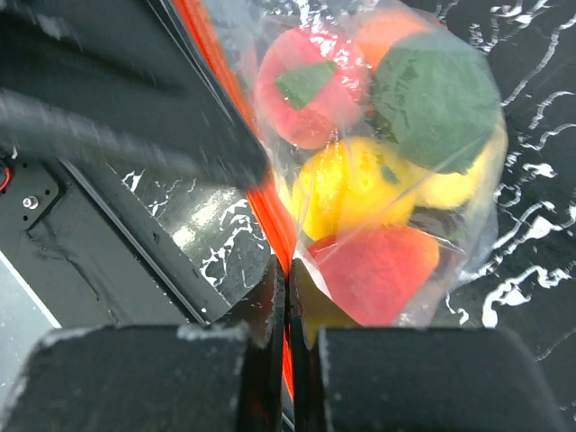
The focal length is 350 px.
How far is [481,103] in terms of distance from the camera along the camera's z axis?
290 millimetres

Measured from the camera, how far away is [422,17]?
301 mm

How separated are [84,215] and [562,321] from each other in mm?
461

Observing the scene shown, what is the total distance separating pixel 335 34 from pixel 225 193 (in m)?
0.174

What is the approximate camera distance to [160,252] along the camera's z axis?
36.1cm

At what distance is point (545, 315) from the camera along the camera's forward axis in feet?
0.960

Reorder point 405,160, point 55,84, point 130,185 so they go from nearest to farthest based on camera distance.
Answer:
1. point 55,84
2. point 405,160
3. point 130,185

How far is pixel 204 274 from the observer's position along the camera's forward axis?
34.9 centimetres

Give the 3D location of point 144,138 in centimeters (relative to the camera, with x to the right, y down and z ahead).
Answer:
(-3.9, -2.2, 9.3)

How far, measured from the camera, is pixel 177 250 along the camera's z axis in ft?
1.171

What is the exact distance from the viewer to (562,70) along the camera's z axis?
283 millimetres

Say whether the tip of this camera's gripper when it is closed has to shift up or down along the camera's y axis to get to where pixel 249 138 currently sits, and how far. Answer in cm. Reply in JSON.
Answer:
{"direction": "up", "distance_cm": 4.5}

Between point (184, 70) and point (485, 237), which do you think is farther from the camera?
point (485, 237)

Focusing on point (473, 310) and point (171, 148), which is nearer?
point (171, 148)

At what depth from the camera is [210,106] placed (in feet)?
0.342

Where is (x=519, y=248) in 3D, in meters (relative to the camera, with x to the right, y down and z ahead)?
(0.192, 0.024, 0.294)

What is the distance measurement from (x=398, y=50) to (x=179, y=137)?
0.261 metres

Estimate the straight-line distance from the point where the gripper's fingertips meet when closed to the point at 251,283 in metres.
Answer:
0.200

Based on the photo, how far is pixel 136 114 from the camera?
0.092m

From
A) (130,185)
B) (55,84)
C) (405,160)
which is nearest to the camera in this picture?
(55,84)

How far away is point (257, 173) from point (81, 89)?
0.052 m

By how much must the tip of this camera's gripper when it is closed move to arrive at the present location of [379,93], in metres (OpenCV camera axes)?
(0.075, -0.125, 0.145)

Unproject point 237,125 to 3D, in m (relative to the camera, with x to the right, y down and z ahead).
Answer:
(-0.017, -0.029, 0.108)

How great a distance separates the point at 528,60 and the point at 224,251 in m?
0.313

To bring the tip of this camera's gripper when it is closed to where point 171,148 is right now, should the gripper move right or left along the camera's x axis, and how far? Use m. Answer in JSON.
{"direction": "left", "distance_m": 0.031}

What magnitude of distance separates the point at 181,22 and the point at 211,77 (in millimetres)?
17

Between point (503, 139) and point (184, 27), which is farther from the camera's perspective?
point (503, 139)
